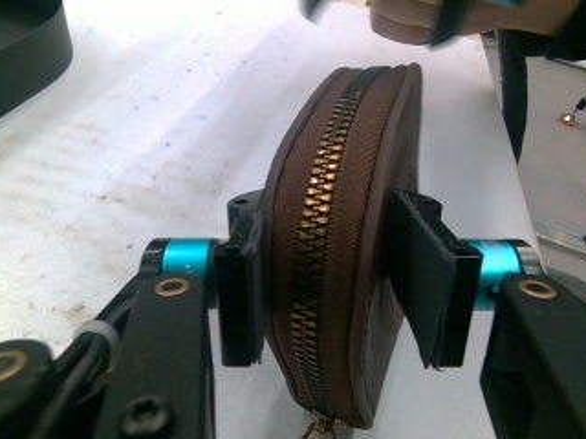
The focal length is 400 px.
1. Of pixel [358, 412] and pixel [59, 50], which one is farther from the camera?
Pixel [59, 50] is further.
2. How far off is the brown zipped pouch at pixel [337, 227] from whoever took this picture?
3.2 inches from the camera.
3. Which is closer to the camera if you compare pixel [63, 35] and pixel [174, 390]?
Pixel [174, 390] is in front.
4. How far does pixel [396, 291] lie from the point of view of this shot?
Close to 3.7 inches.
5. dist the brown zipped pouch at pixel [337, 227] to pixel [174, 390]?
About 1.8 inches.
